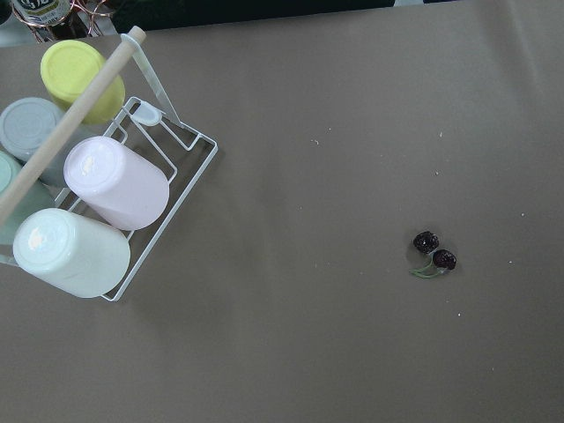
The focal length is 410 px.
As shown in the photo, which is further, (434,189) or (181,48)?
(181,48)

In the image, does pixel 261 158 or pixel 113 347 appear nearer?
pixel 113 347

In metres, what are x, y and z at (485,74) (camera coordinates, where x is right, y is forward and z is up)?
(0.279, 0.563, 0.192)

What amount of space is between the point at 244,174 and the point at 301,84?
14.9 centimetres

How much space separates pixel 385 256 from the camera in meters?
0.501

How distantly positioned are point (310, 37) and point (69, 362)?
0.512 m

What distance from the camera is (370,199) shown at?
0.518m

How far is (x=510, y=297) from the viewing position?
493mm

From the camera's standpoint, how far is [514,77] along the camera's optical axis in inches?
22.13

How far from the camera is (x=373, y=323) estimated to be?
1.582 feet

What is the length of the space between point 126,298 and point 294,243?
0.687 feet

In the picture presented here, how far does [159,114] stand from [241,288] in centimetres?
22.5

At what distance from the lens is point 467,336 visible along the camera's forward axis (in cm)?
48.1

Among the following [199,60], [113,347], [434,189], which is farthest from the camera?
[199,60]

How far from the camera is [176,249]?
1.632 ft

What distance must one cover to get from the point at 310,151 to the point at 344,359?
25.8 cm

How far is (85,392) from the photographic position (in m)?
0.458

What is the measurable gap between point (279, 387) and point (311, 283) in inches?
4.82

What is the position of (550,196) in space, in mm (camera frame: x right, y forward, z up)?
(343, 523, 22)

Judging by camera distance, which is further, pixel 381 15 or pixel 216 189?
pixel 381 15

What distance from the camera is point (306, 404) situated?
1.510 feet

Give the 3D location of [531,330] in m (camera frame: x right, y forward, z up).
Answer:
(0.296, 0.484, -0.139)

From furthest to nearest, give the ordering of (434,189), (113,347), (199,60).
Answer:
(199,60)
(434,189)
(113,347)
